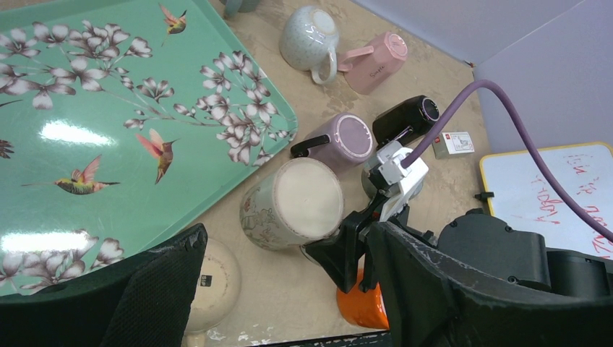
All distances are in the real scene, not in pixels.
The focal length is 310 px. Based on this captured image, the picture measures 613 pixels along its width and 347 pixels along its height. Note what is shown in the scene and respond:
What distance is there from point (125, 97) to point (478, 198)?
2.475 ft

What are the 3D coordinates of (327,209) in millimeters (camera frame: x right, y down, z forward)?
(19, 40, 379)

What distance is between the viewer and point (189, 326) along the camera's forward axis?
28.9 centimetres

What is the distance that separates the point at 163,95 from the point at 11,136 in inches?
6.38

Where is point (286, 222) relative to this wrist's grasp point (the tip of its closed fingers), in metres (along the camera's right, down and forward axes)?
(-0.019, 0.026, 0.197)

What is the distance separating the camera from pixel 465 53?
37.71 inches

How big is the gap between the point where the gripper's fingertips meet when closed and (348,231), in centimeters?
15.8

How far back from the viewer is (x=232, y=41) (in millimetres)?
495

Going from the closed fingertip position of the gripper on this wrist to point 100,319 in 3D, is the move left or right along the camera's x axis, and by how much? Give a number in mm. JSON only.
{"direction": "left", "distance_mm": 42}

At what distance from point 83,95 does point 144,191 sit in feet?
0.445

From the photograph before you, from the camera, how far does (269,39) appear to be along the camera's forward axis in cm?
55.6

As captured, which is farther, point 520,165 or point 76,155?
point 520,165

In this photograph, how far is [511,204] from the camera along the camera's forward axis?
71.9 centimetres

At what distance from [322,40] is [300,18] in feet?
0.161

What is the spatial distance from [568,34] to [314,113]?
0.759 m

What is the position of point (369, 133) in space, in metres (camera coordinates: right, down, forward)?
(0.091, -0.068, 0.491)

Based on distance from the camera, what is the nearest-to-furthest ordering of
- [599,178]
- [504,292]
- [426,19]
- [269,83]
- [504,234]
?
[504,292]
[504,234]
[269,83]
[599,178]
[426,19]

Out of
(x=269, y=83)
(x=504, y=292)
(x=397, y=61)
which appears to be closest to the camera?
(x=504, y=292)

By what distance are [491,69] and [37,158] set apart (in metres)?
1.122

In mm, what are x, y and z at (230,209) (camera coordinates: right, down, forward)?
(-111, 45, 426)

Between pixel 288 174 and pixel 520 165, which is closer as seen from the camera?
pixel 288 174

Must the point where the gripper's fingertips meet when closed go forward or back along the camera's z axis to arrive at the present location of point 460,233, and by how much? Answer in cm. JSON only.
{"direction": "forward", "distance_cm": 7.3}

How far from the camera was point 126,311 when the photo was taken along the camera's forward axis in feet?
0.272

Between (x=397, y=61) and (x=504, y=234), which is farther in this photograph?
(x=397, y=61)

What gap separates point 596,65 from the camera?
29.44 inches

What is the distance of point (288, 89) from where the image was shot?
543mm

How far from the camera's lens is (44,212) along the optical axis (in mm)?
316
